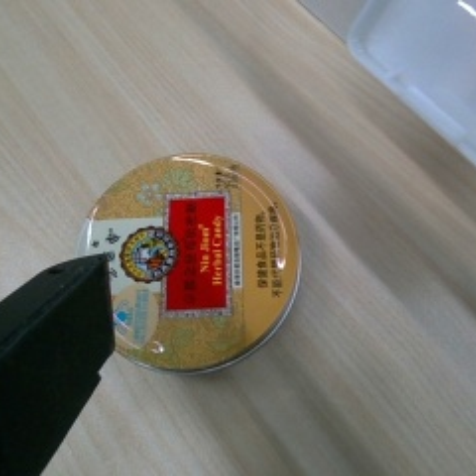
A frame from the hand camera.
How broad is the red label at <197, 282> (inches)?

Something like 0.6 in.

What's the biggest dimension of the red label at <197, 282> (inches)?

It measures roughly 1.4 in.

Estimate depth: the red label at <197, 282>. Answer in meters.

I'd estimate 0.130 m.

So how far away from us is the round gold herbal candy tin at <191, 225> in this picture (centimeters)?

About 13.6 cm from the camera.

